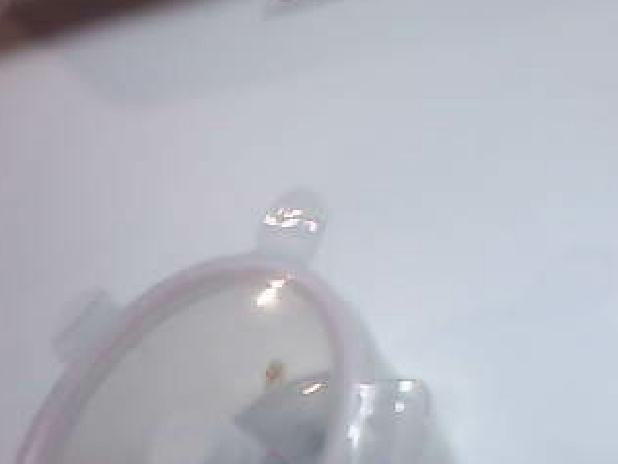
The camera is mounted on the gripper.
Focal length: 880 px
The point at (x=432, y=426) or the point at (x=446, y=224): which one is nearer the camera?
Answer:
The point at (x=432, y=426)
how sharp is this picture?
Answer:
it's pretty blurry, with soft edges and little fine detail.
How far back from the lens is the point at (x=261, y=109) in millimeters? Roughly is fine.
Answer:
572mm
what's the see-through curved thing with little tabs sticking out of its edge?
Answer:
a round plastic container
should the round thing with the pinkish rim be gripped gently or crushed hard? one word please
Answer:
gently
